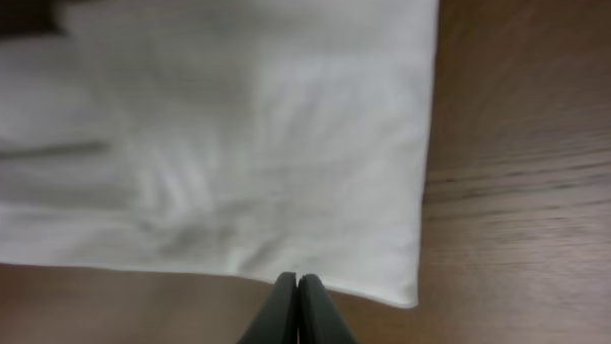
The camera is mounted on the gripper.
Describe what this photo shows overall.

A blurry close-up shows white fabric with soft creases lying on a brown, wood-like surface. A dark, pointed gripper tip pokes in at the bottom edge, and pale reflections show on the surface at the right.

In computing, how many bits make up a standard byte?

Eight bits

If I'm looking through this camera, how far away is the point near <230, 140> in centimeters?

The image puts the point near <230, 140> at a depth of 17.9 cm.

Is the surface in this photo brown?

Yes, the surface is brown.

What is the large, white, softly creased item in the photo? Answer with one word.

Cloth

